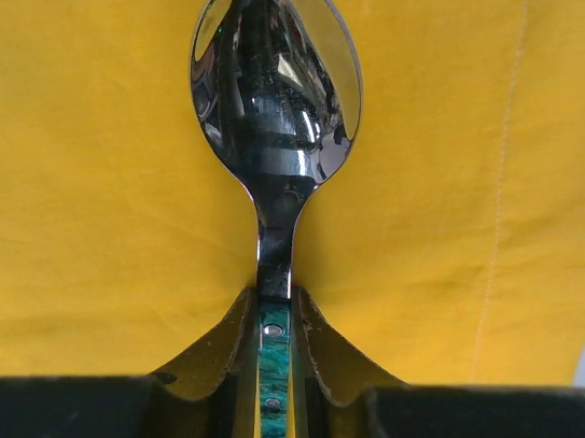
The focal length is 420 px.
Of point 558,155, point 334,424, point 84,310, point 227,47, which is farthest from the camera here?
point 84,310

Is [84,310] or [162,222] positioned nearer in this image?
[162,222]

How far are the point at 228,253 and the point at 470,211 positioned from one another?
0.261ft

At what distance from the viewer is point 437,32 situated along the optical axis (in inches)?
4.19

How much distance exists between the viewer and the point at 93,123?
0.386 feet

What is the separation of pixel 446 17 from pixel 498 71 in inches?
0.81

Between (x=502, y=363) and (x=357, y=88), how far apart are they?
13.6 centimetres

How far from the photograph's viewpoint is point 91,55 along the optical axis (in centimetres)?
10.8

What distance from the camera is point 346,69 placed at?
104 millimetres

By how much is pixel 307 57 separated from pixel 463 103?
46 millimetres

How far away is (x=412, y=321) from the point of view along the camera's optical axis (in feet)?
0.525

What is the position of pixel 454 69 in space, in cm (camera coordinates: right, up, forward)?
(4.2, 3.9, 11.1)

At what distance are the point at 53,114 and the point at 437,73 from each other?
10.5 cm

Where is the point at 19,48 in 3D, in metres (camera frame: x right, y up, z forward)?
(-0.069, 0.043, 0.107)

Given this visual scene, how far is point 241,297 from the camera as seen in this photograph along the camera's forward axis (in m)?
0.128

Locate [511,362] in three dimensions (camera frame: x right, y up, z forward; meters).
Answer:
(0.092, -0.060, 0.174)

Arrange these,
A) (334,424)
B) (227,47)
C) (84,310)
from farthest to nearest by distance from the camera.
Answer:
1. (84,310)
2. (227,47)
3. (334,424)

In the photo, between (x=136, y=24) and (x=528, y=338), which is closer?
(x=136, y=24)

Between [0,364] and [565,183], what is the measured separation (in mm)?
224

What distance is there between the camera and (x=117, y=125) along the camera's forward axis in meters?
0.118

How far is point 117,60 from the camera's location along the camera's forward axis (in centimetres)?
10.9

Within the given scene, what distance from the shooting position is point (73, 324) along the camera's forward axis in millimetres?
160

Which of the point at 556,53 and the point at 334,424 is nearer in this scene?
the point at 334,424
